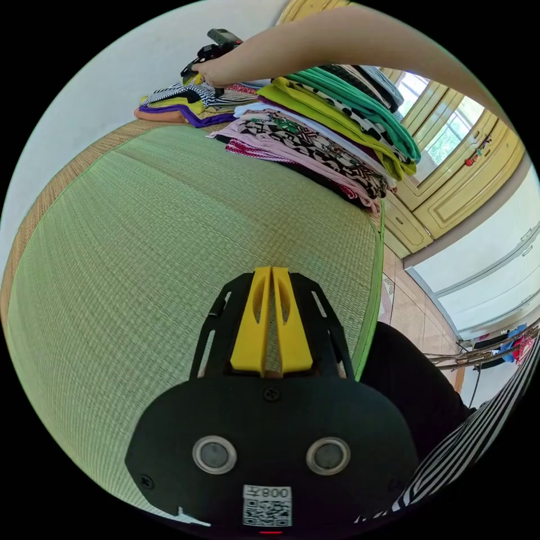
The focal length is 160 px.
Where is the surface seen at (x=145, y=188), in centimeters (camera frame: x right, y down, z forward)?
(-24.0, -16.5, 21.3)

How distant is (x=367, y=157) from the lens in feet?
0.75

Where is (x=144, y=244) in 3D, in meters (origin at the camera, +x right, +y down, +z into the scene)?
(-0.184, -0.044, 0.182)

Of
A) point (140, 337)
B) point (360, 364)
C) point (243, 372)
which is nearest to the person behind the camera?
point (243, 372)

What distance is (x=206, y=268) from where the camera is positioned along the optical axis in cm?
19.4

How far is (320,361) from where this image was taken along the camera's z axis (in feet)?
0.20

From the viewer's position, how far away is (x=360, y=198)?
0.991ft

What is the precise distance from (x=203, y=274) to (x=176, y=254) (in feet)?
0.16

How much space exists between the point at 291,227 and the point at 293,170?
17.8 cm

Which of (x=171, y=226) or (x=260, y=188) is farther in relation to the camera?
(x=260, y=188)

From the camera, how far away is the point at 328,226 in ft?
0.90

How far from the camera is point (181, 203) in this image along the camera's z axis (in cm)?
22.1

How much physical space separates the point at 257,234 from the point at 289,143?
0.789 feet

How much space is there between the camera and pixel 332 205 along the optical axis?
11.86 inches

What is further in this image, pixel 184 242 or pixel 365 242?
pixel 365 242

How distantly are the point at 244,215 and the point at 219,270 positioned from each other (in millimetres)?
101

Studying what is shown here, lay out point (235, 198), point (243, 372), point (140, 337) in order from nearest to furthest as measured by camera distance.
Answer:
point (243, 372), point (140, 337), point (235, 198)

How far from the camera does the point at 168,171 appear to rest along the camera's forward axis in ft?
0.79

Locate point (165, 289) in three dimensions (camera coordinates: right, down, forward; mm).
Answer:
(-133, 17, 170)

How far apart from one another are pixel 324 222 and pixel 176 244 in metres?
0.25

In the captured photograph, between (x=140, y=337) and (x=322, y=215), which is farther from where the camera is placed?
(x=322, y=215)

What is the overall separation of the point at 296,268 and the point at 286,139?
289 millimetres

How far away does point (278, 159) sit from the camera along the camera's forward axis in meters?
0.30
